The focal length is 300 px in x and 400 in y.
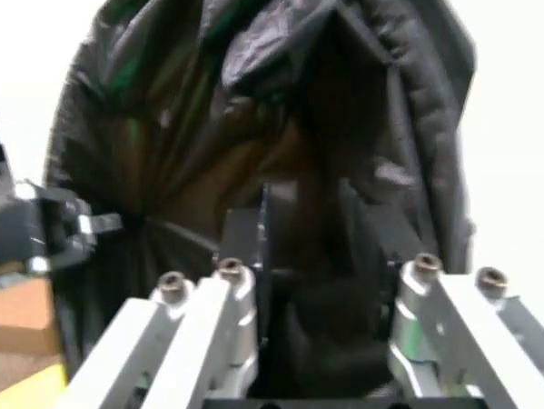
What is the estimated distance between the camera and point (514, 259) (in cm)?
50.6

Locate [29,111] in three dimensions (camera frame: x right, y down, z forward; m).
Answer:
(-0.541, -0.156, 0.655)

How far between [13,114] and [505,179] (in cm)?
99.4

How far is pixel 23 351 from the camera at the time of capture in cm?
56.5

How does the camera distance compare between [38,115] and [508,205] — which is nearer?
[508,205]

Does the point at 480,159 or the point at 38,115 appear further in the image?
the point at 38,115

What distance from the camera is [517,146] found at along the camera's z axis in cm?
44.2

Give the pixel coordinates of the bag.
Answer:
[323, 282]

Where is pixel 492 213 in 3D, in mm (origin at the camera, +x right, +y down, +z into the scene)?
(372, 11, 487)

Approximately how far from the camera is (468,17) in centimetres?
40.0

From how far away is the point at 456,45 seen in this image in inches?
14.88

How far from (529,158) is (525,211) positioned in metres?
0.07

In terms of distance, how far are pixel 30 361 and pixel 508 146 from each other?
2.872 ft

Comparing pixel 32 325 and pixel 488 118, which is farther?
pixel 32 325

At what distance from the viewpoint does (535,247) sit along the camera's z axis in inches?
19.28

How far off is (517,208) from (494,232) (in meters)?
0.04

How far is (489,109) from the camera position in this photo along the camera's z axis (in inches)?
17.06

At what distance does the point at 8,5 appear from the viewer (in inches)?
22.57
